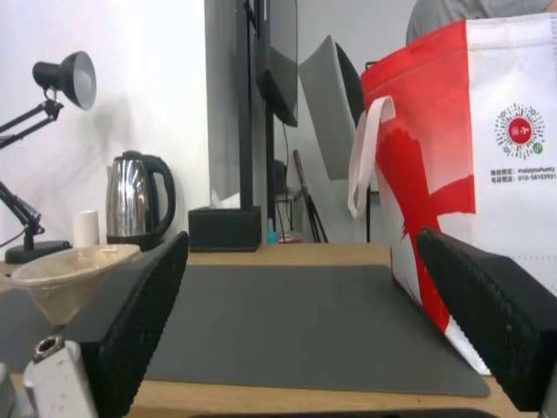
**Is pixel <179, 21> nearer to the point the photo was taken from than the shallow tan bowl at <64, 280>?**
No.

**Please report the distance between the lens and pixel <202, 357>.**
The depth is 34.3 centimeters.

**Which object has the greater depth, pixel <300, 271> or the takeout bag at <476, 175>?**
Pixel <300, 271>, by depth.

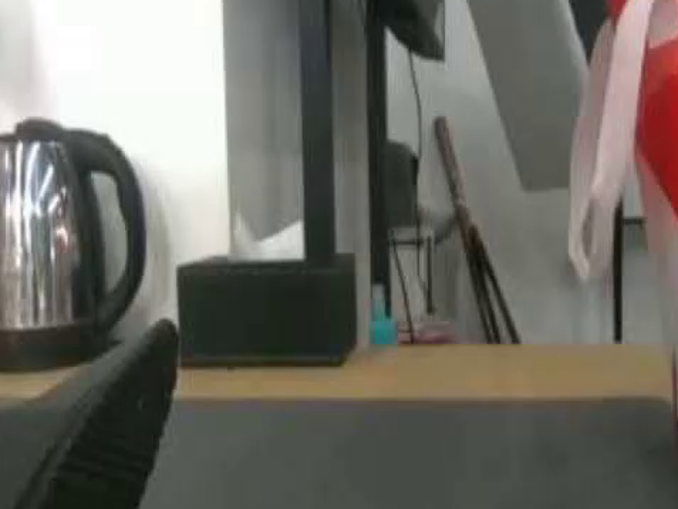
**Is the black tissue box at <267, 307> nearer to the point the photo was taken from than pixel <74, 9>?**
Yes.

**Please report the distance between the lens and pixel <438, 394>.**
The depth is 71.3 centimeters.

**Which object has the greater depth, pixel <249, 211> or pixel <510, 93>?**
Pixel <510, 93>, by depth.

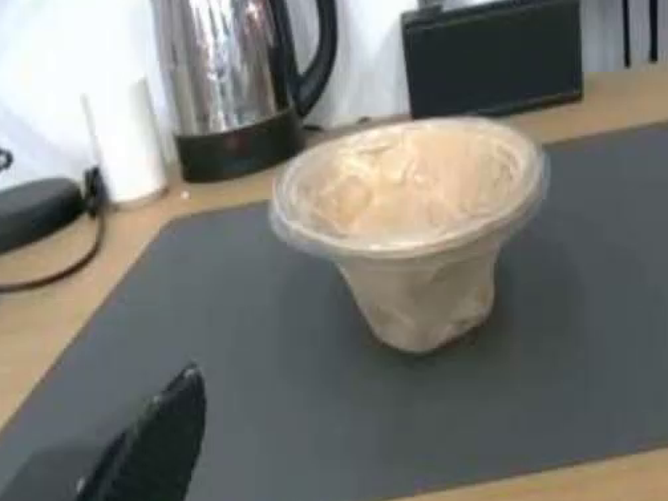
**Is the bowl at <412, 202> nearer to the point the photo was taken from than pixel <468, 106>?**
Yes.

**Please report the distance between the lens and pixel <523, 330>.**
The depth is 34.0 centimeters.

**Which object has the greater depth, pixel <547, 311> or pixel <360, 15>?**
Pixel <360, 15>, by depth.

